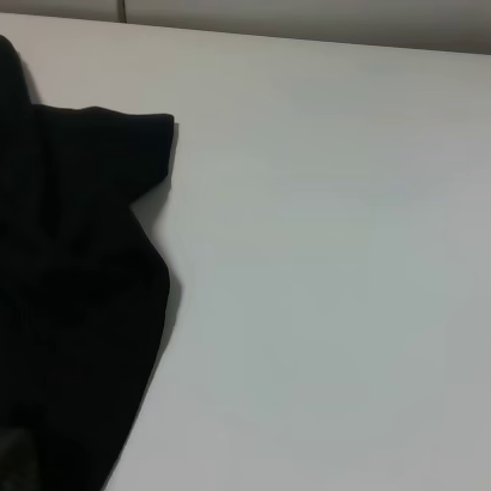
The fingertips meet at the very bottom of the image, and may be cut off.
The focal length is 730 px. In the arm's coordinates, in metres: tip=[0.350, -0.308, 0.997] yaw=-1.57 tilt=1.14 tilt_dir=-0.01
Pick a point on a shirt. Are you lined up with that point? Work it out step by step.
Shirt: pixel (18, 289)
Where the gripper would land if it went straight down: below the image
Error right in the image ≈ -0.145 m
Error up in the image ≈ 0.231 m
Image right, in the arm's axes = (cos(yaw), sin(yaw)) = (cos(-1.57), sin(-1.57)) = (0.001, -1.000)
Image up, in the arm's axes = (-sin(yaw), cos(yaw)) = (1.000, 0.001)
Move = error right * image right + error up * image up = -0.145 * (0.001, -1.000) + 0.231 * (1.000, 0.001) = (0.231, 0.145) m
Target = tip + move = (0.350, -0.308) + (0.231, 0.145) = (0.581, -0.163) m
Length of the move = sqrt(0.231^2 + 0.145^2) = 0.273 m
Lined up (within 0.02 m)? 0.273 >= 0.02, so no
